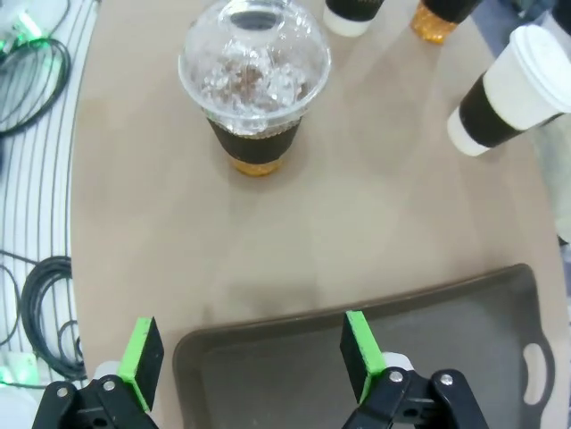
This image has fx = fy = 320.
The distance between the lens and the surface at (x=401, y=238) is 31 cm.
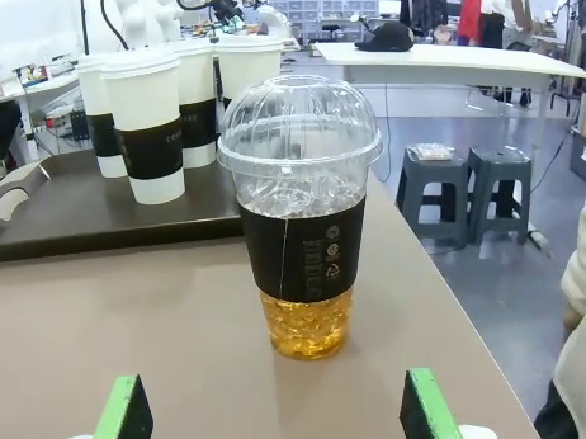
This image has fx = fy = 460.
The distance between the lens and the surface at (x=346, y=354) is 30 cm.
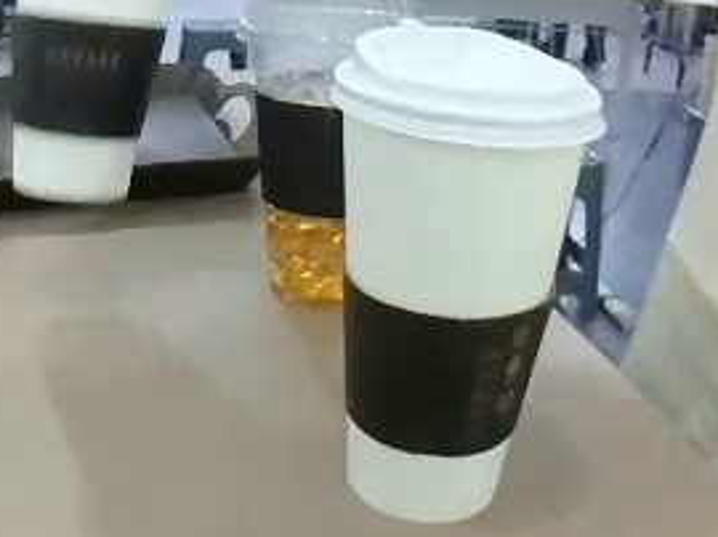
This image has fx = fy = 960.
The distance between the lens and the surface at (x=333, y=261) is 50 cm.
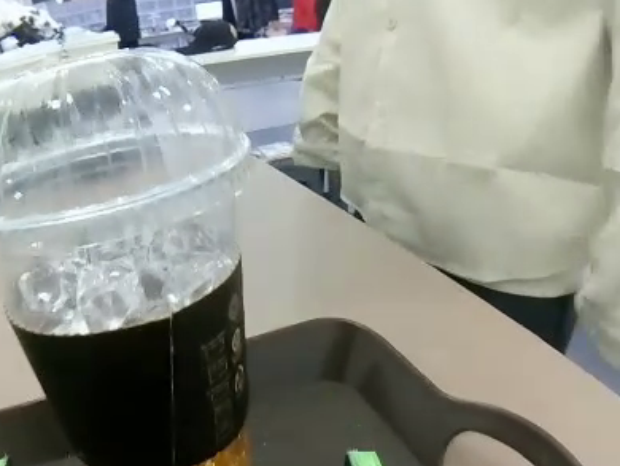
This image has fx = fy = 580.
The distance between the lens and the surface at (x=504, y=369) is 30 cm.
